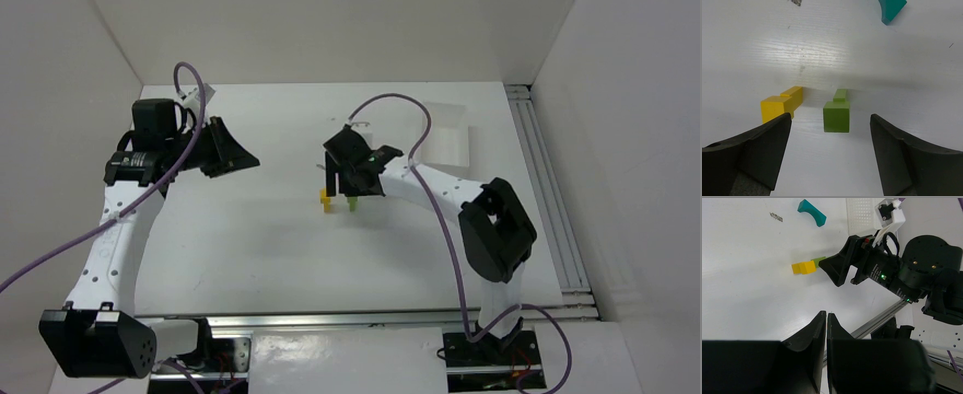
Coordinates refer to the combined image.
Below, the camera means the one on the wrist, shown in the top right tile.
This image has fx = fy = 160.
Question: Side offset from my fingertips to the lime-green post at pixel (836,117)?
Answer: Right by 6 mm

